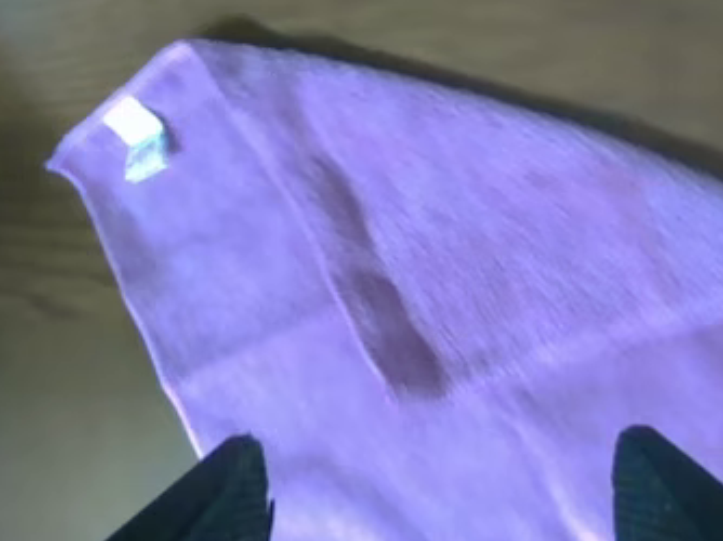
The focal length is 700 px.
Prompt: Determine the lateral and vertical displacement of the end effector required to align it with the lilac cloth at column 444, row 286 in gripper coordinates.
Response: 0.006 m right, 0.068 m down.

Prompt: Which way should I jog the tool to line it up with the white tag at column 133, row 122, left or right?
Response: Left.

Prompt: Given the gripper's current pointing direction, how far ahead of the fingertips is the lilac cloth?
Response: 0.174 m.

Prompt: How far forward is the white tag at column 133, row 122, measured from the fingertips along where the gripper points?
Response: 0.238 m.

